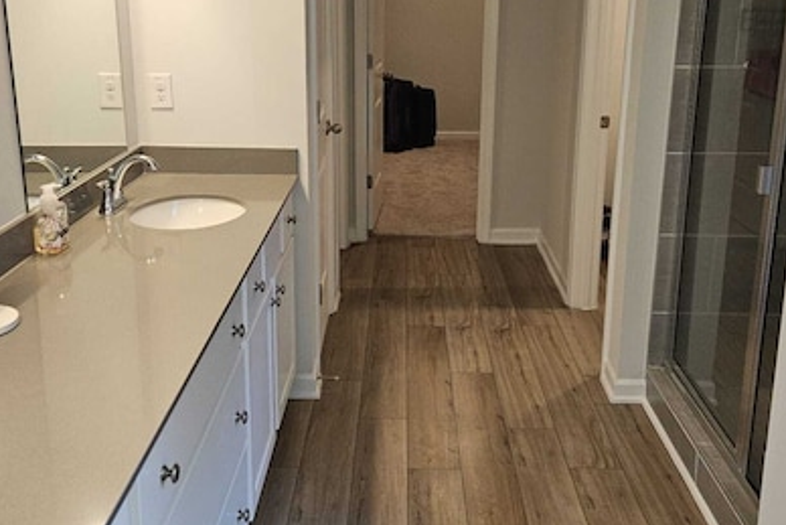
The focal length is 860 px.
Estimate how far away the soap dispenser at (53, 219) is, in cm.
216.2
